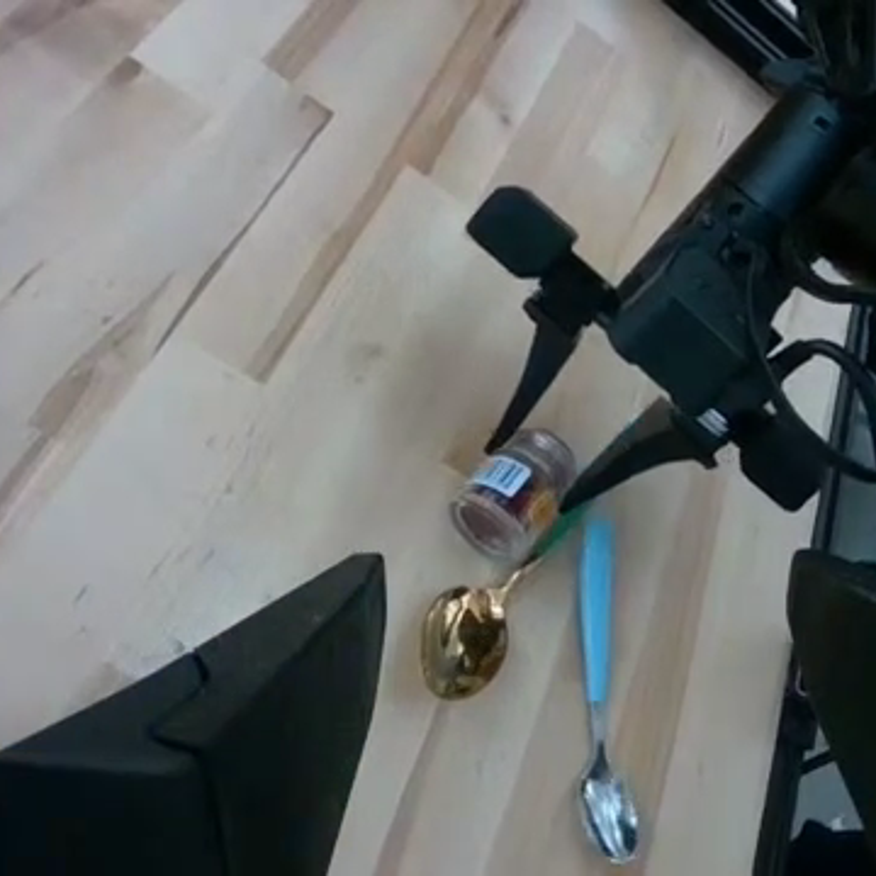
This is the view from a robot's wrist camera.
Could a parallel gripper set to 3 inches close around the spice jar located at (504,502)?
yep

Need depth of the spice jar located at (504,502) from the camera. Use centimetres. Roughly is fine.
34

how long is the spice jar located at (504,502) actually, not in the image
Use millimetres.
61

